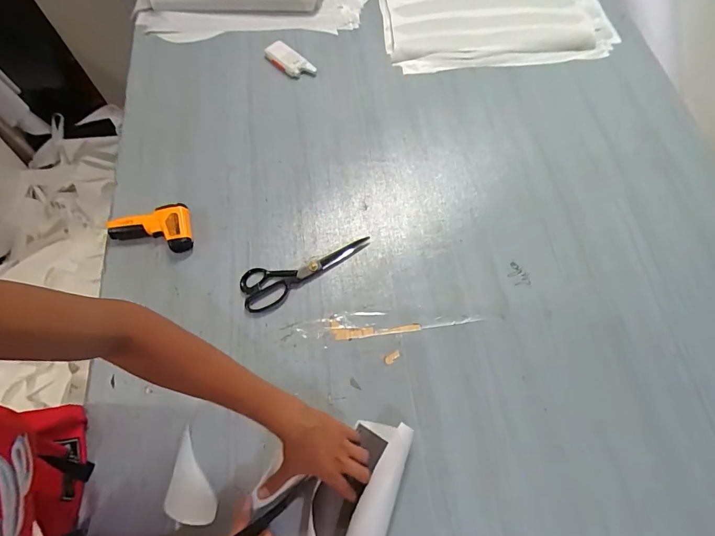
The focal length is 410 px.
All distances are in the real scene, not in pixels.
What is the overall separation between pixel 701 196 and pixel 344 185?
94.1cm

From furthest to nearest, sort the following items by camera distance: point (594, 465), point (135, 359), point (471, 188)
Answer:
point (471, 188)
point (594, 465)
point (135, 359)

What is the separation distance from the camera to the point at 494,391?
0.66m

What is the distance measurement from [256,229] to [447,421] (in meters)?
0.48

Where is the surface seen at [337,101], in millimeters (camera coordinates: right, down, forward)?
(-48, -395, 961)

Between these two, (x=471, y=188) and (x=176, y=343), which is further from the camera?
(x=471, y=188)

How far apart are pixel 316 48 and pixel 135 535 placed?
1035mm

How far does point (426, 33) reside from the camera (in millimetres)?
987

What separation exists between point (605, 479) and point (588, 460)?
0.103 ft

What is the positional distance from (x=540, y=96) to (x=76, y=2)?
127.2cm

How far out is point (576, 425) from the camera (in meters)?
0.64

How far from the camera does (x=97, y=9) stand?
1127 millimetres

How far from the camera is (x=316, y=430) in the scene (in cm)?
51.6

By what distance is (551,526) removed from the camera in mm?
589

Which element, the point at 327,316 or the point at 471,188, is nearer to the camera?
the point at 327,316

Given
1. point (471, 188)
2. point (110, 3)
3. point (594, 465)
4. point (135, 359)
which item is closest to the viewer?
point (135, 359)

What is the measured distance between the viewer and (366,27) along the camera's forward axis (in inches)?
40.02

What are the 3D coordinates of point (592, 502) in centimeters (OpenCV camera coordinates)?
(34.6, 34.5, 59.6)

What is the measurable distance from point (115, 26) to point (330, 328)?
44.19 inches

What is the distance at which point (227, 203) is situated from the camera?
83.5 centimetres

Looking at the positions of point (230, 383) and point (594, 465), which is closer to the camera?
point (230, 383)

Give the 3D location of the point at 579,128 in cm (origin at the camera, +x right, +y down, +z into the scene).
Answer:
(56.7, -35.6, 103.4)

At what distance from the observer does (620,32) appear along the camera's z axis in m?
1.01
